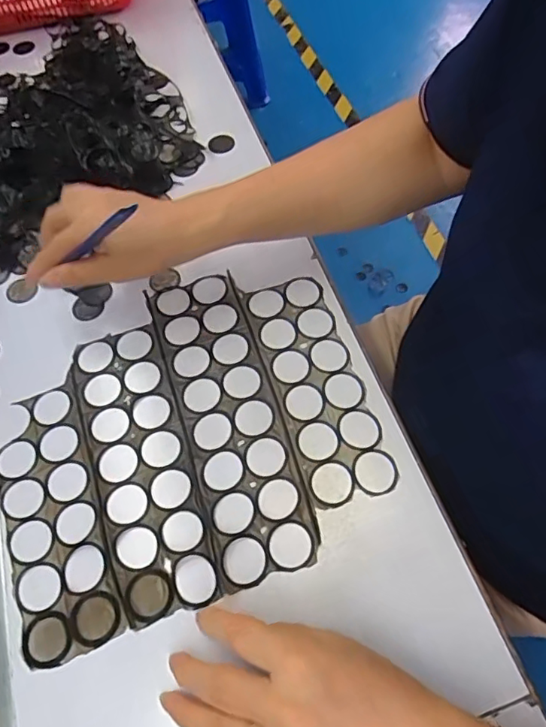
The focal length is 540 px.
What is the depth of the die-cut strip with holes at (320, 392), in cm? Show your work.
Opposite edges: (290, 280), (368, 495)
Physical size: about 18.3 cm
Apparent size = sqrt((368 - 290)^2 + (495 - 280)^2) = 229 px
Distance = focal length * physical size / apparent size = 540 * 18.3 / 229 = 43.2 cm
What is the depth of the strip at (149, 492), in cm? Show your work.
Opposite edges: (141, 327), (168, 614)
Physical size: about 21.8 cm
Apparent size = sqrt((168 - 141)^2 + (614 - 327)^2) = 288 px
Distance = focal length * physical size / apparent size = 540 * 21.8 / 288 = 40.9 cm
